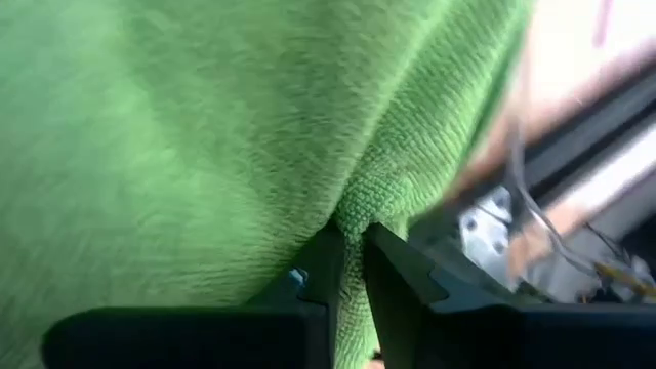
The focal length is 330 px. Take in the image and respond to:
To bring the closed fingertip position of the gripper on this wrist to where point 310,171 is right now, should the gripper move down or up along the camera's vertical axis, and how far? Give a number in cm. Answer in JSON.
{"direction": "up", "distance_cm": 2.2}

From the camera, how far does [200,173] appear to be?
0.112m

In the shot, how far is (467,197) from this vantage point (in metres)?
0.264

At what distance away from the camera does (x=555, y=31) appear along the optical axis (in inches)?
9.22

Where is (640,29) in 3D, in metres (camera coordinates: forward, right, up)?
(0.277, 0.262, 0.129)

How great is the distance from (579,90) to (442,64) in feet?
0.817

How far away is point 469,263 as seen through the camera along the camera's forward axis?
22.1cm

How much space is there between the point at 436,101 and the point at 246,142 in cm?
6.3

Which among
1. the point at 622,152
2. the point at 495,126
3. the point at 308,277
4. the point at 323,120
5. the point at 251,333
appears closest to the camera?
the point at 251,333

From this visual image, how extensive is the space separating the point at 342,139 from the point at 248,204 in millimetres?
38

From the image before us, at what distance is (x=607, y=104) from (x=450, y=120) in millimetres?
285

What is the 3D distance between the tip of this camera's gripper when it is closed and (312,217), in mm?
17

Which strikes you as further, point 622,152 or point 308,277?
point 622,152

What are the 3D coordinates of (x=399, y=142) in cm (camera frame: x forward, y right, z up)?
(10.9, 2.4, 1.3)

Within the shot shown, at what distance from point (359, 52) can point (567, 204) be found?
33.2 cm

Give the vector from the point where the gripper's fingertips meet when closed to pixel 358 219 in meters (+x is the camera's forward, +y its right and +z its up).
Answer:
(-0.006, -0.001, 0.007)

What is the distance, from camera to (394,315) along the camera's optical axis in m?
0.076

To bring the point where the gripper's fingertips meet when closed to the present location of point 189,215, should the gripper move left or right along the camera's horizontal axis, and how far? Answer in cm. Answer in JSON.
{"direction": "left", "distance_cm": 5.6}

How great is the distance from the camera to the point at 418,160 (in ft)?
0.362

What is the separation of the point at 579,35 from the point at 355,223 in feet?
0.861

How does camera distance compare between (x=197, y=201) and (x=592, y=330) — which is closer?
(x=592, y=330)

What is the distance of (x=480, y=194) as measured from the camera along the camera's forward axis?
26.4 centimetres

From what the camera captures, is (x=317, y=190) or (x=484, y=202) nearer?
(x=317, y=190)

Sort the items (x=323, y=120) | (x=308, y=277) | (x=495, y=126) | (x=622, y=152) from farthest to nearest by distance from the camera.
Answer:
(x=622, y=152)
(x=495, y=126)
(x=323, y=120)
(x=308, y=277)

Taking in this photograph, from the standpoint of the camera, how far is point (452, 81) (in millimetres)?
108

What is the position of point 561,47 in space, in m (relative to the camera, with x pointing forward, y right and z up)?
(0.244, 0.174, 0.101)

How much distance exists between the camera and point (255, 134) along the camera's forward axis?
0.349 feet
